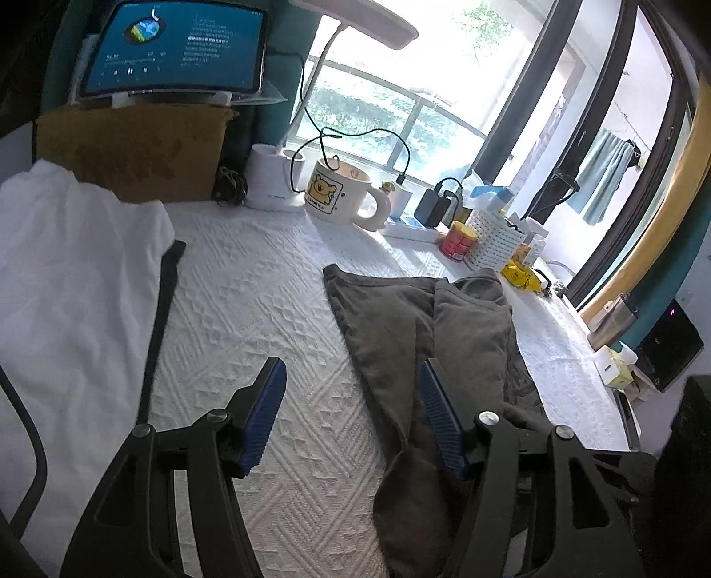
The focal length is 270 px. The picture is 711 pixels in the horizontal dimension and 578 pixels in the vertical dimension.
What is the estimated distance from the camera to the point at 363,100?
5.044ft

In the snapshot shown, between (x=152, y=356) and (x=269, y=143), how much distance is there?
0.353m

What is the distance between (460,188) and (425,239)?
0.405 ft

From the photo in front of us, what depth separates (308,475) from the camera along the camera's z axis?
0.153 m

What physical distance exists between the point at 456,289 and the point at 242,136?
0.388 meters

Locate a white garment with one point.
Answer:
(67, 266)

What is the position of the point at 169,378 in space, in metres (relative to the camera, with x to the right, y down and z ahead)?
(-0.131, 0.060, 0.158)

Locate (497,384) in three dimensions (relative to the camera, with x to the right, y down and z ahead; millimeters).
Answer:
(126, 78, 204)

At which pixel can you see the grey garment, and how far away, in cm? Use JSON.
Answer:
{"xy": [445, 328], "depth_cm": 27.7}

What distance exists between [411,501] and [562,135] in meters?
2.642

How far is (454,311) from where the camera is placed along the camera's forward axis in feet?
0.960

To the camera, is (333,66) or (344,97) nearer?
(333,66)

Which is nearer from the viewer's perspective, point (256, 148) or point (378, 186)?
point (256, 148)

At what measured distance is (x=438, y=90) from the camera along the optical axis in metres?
1.502

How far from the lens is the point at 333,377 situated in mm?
221

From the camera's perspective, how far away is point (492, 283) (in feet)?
1.142

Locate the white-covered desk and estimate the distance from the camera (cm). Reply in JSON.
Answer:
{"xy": [267, 288], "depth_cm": 26.3}

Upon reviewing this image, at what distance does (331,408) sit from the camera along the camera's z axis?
7.83 inches

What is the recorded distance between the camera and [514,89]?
0.408 metres

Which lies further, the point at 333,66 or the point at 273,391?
the point at 333,66
